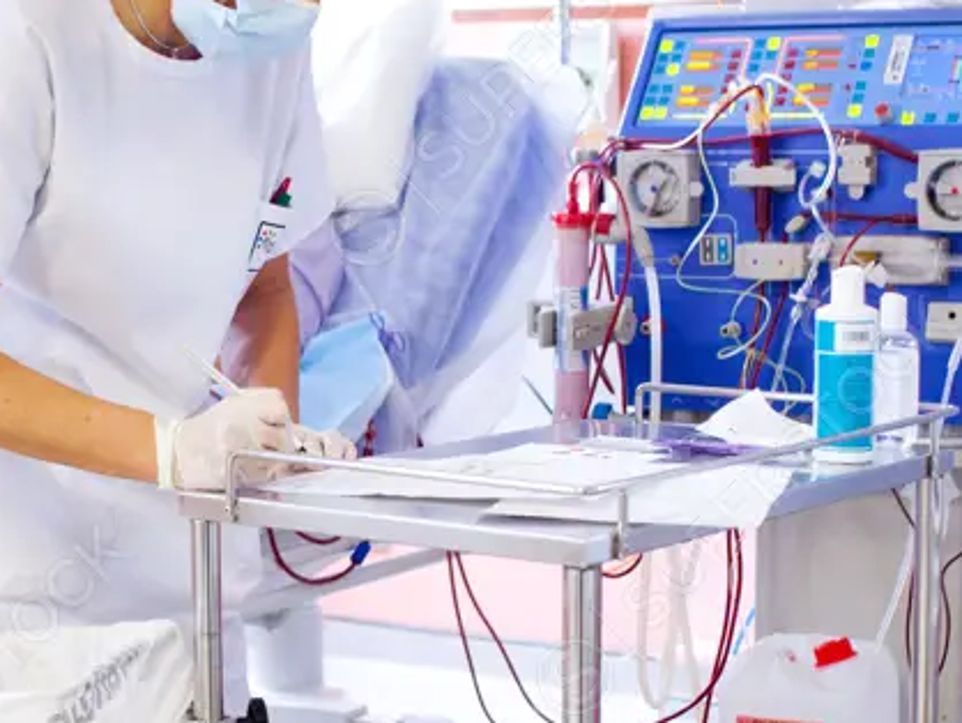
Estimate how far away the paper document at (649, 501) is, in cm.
165.2
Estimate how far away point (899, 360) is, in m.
2.119
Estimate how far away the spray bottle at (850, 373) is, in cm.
207.4
